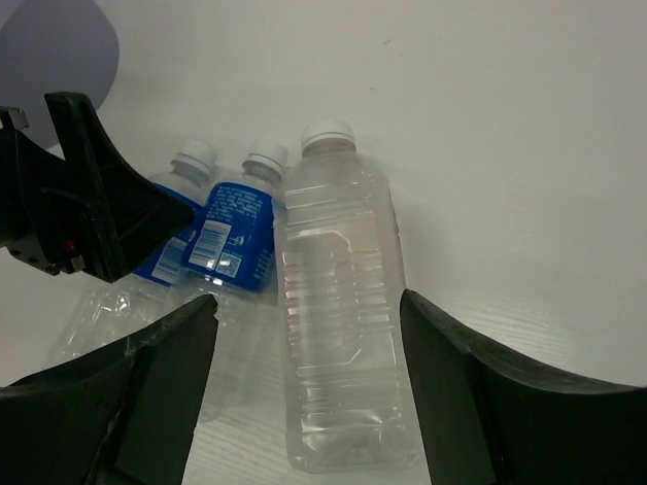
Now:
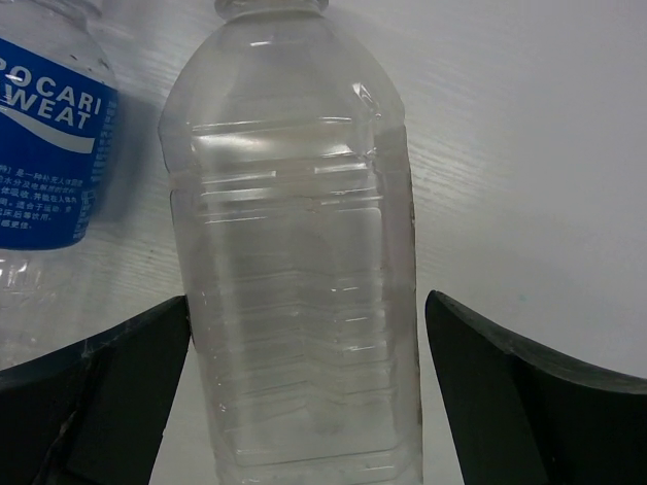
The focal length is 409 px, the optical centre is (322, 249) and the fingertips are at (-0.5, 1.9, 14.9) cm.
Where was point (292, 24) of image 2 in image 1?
[335, 153]
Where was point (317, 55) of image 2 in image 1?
[346, 162]
